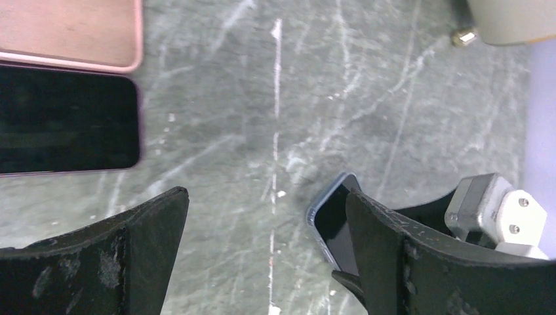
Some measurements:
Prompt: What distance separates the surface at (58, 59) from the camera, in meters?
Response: 0.193

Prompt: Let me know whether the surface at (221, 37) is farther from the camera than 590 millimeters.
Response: no

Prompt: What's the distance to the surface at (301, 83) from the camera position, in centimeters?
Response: 29.9

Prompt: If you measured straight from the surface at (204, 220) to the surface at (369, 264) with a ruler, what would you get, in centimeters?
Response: 17.6

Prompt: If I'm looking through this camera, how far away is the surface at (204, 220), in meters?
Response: 0.253

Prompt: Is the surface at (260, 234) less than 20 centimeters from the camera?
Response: no

